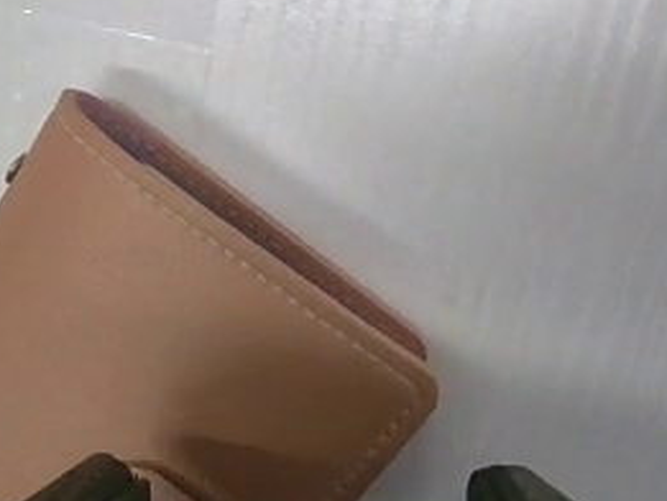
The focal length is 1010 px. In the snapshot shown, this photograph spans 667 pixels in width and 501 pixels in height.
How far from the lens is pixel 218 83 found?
0.174 metres

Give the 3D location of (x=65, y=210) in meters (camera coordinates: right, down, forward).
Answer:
(-0.043, -0.006, 0.163)

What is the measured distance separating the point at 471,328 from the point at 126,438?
6.2 cm

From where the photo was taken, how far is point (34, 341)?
17.0cm

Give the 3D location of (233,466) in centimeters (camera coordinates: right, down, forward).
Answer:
(-1.7, 3.6, 16.6)

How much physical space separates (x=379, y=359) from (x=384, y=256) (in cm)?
2.2

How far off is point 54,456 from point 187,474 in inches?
0.96

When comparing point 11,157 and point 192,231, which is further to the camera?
point 11,157

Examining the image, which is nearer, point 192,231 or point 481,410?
point 192,231

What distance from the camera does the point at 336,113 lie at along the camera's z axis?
0.172m

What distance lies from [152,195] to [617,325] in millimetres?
81

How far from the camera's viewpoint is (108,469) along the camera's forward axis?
0.446 ft

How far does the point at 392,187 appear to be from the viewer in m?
0.173

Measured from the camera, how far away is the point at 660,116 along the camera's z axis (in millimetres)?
165

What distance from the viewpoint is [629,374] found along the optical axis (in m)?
0.173

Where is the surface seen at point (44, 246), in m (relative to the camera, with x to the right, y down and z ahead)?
(-0.047, 0.000, 0.165)

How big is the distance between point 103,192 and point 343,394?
50 mm

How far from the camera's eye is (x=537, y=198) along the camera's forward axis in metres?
0.170

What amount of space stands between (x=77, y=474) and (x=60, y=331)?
0.041 m

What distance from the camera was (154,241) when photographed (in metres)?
0.159
